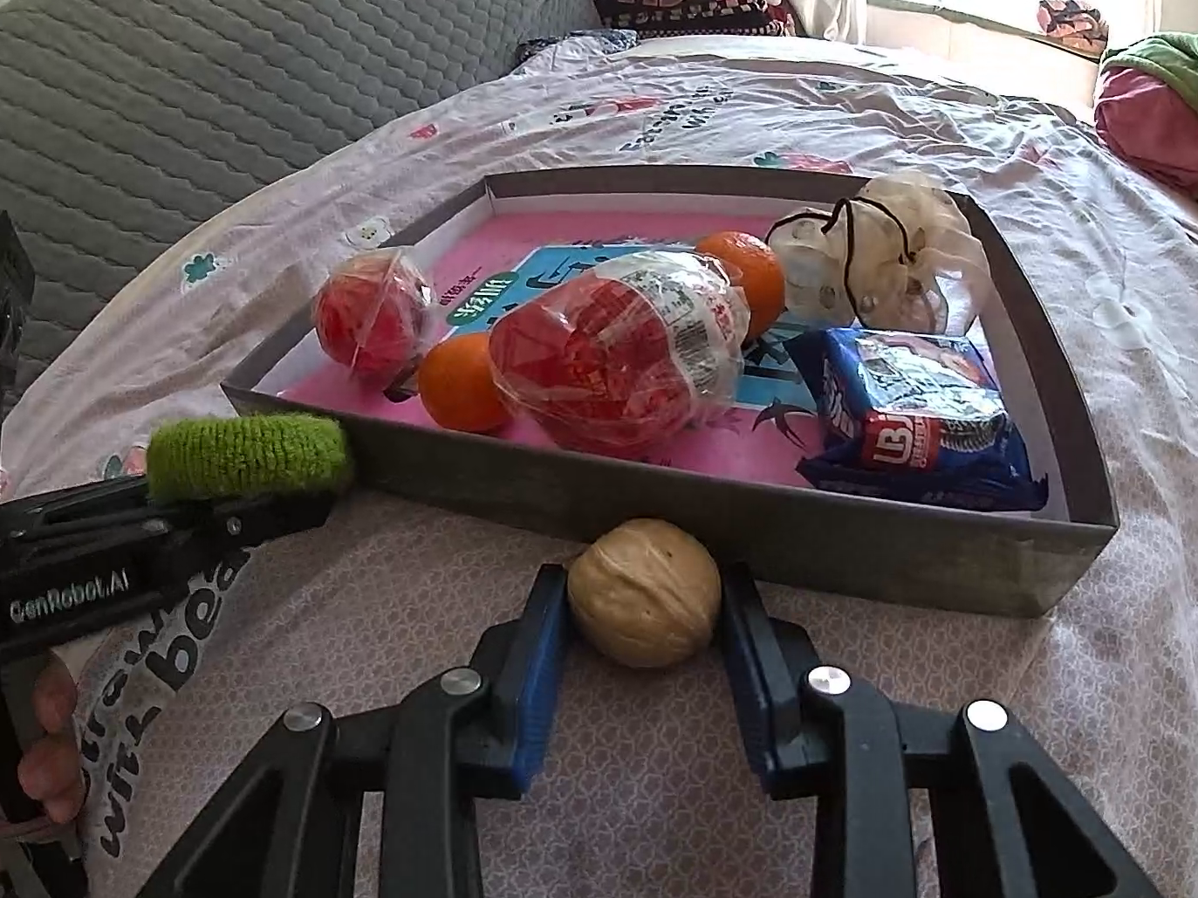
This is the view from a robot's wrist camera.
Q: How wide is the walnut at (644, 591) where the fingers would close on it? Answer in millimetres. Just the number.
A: 32
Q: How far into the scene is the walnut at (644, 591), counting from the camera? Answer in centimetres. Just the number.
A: 10.4
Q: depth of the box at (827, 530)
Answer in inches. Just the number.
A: 4.3
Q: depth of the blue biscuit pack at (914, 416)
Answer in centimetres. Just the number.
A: 11.6
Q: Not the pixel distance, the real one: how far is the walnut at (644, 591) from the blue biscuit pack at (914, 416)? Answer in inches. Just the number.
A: 2.9
